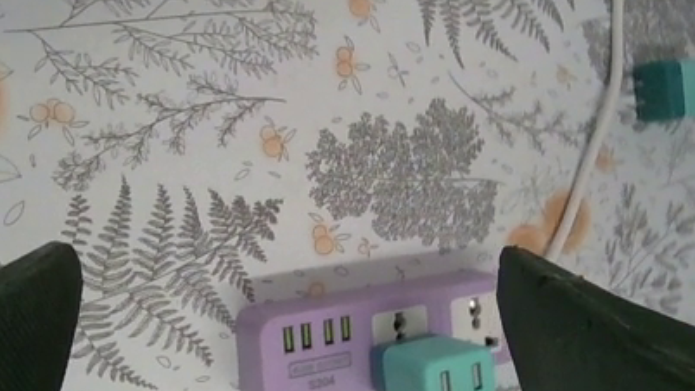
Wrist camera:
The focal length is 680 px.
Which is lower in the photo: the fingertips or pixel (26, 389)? Pixel (26, 389)
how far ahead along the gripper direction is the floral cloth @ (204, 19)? 19.5 cm
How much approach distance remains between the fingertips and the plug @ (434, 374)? 4.4 cm
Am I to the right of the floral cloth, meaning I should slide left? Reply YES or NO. YES
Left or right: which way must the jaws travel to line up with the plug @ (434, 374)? Right
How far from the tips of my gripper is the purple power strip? 19.0 cm
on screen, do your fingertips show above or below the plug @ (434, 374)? Above
